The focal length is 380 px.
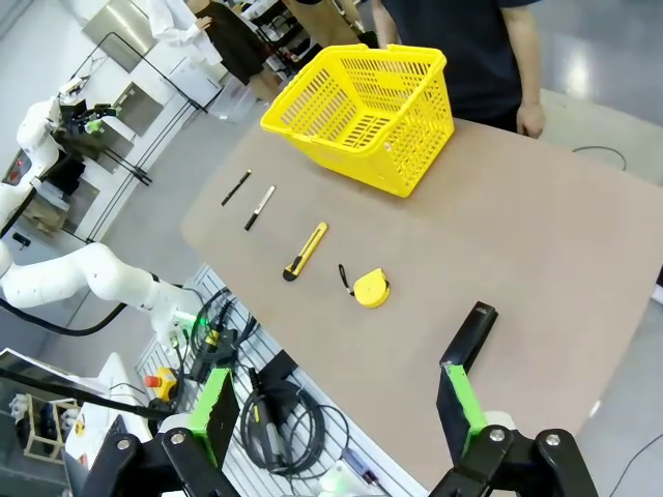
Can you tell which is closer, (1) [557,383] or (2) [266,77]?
(1) [557,383]

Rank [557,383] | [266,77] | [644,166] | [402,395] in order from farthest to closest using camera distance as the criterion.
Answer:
[266,77] → [644,166] → [402,395] → [557,383]

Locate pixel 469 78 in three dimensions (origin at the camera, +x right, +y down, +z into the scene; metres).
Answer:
(0.328, -0.429, 0.789)

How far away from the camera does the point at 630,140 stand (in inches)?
52.02

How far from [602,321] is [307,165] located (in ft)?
2.444

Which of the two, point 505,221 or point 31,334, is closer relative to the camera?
point 505,221

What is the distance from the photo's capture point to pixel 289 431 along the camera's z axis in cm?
78.3

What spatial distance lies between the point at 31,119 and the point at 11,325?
4198mm

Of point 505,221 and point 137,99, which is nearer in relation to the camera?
point 505,221

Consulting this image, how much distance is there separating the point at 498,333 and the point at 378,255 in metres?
0.267

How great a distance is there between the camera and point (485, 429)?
93 mm

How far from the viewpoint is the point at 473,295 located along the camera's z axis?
56.1cm

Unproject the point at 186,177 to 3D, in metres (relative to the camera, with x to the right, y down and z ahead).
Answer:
(-1.361, -0.753, 3.307)

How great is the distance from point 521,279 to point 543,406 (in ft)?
0.643

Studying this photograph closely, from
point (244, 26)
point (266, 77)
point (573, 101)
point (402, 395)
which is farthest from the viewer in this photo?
point (266, 77)

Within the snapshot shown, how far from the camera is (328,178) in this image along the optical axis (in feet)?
2.840

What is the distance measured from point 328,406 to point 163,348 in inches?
27.56

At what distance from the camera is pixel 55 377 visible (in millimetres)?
813

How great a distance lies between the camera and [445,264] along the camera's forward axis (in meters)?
0.611

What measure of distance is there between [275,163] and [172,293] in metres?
0.487

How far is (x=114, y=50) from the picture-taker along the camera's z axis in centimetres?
308.0

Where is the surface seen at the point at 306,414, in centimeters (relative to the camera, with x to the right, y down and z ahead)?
(-5.8, 34.6, 78.3)

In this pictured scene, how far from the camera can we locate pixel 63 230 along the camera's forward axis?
11.359 feet
